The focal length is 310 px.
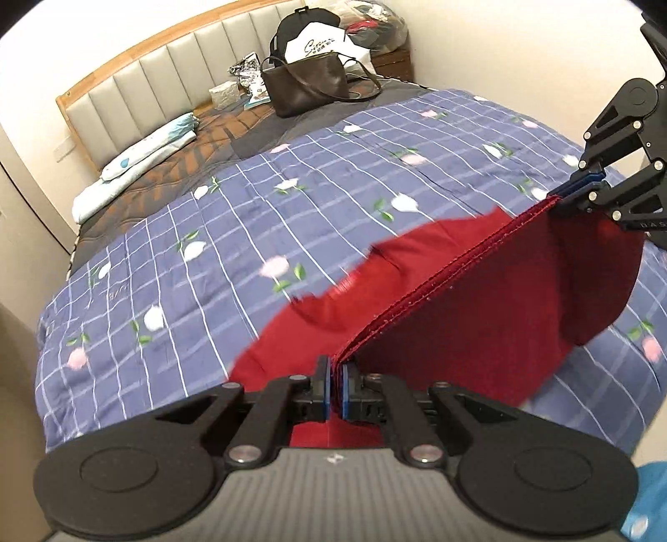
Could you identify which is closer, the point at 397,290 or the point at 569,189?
the point at 569,189

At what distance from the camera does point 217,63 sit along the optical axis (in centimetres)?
122.3

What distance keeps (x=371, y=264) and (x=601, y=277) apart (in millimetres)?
320

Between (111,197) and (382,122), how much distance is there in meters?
1.04

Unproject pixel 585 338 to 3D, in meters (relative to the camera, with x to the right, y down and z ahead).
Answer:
(0.294, 0.058, 0.274)

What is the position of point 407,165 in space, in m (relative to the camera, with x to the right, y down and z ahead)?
(0.151, -0.261, 0.603)

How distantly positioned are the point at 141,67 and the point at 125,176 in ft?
2.26

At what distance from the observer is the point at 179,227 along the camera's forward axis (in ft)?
2.04

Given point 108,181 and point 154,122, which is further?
point 154,122

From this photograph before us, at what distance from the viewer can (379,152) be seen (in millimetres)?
652

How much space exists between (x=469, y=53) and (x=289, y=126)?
129.0 cm

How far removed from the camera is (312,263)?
1.649 feet

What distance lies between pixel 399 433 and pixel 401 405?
16 millimetres

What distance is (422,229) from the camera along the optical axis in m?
0.47

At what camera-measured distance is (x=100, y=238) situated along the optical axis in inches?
31.89

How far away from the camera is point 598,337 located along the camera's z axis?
1.033 ft

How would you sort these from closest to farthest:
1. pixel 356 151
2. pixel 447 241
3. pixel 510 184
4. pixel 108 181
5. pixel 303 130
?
pixel 447 241 → pixel 510 184 → pixel 356 151 → pixel 303 130 → pixel 108 181

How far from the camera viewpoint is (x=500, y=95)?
131.7 centimetres

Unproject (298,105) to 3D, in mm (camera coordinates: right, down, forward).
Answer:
(-132, -655, 956)

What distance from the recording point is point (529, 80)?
1085 mm

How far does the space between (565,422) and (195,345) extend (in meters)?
0.54

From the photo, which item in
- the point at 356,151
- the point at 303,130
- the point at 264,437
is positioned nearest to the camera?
the point at 264,437

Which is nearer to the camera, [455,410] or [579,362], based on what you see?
[455,410]
